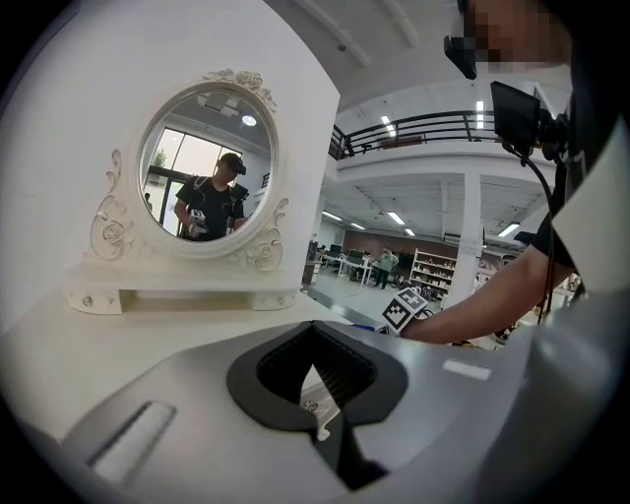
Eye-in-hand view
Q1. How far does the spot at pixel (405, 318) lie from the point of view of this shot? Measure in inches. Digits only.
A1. 10.4

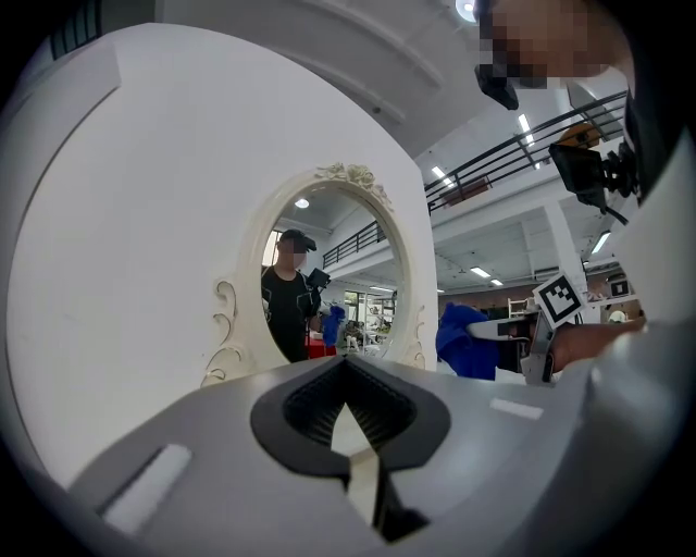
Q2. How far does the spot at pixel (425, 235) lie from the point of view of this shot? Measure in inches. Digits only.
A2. 28.7

